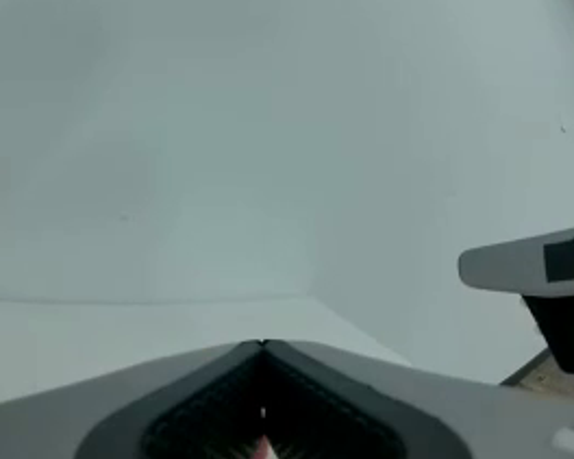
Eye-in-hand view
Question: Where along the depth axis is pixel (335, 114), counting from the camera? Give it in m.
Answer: 0.659

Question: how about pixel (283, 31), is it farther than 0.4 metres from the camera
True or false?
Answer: true

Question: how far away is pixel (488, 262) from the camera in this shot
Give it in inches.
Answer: 7.3

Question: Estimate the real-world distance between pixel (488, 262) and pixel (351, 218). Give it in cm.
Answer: 54.9

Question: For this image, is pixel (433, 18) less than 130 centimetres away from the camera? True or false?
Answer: true

